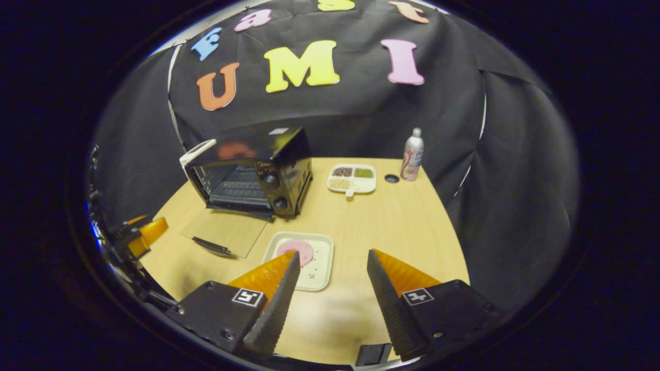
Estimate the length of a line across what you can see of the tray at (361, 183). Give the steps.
Real span ~ 15.8 cm
Opposite edges: (327, 180), (376, 180)
Span in pixels = 376 - 327 = 49 px
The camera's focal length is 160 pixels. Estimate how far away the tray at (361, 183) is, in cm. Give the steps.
Distance from the camera = focal length * real span / span in pixels = 160 * 15.8 / 49 = 51.6 cm
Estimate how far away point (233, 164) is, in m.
0.330
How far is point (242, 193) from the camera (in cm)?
46.5
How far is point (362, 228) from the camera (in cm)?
38.1
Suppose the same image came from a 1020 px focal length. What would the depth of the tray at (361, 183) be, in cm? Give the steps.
Distance from the camera = focal length * real span / span in pixels = 1020 * 15.8 / 49 = 328.9 cm
